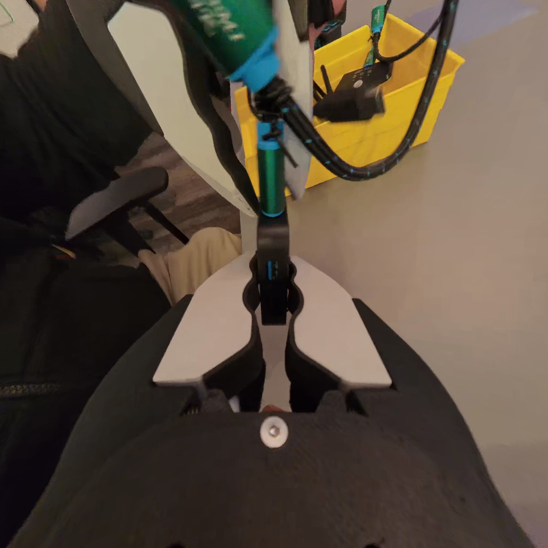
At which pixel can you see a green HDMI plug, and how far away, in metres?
[271,183], 0.091 metres

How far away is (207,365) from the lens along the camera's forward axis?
66 millimetres

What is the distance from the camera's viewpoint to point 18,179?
0.28 meters

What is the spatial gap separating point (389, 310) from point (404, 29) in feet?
1.37

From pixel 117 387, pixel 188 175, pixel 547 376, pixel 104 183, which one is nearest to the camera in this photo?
pixel 117 387

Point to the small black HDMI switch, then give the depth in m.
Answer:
(272, 296), 0.109 m

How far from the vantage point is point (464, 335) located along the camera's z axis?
231 millimetres

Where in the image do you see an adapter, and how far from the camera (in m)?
[350,106], 0.083 m

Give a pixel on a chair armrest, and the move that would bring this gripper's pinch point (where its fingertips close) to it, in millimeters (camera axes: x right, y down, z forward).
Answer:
(118, 195), offset (-296, -138, 295)

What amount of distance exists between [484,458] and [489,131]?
40.6 centimetres

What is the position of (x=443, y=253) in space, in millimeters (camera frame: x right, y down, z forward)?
(202, -25, 275)

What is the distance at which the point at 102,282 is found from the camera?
29.4 cm

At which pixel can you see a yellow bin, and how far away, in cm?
(394, 117), 30.7 cm

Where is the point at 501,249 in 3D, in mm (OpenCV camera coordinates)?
(253, -28, 256)

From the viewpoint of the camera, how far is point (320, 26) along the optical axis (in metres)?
0.11

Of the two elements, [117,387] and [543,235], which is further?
[543,235]

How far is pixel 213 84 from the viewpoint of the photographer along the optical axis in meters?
0.13

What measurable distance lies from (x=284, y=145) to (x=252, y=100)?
0.062 ft

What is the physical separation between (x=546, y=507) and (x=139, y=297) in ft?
1.44

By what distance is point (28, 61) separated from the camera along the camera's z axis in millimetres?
233

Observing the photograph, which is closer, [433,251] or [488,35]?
[433,251]

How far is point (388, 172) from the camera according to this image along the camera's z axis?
356 mm
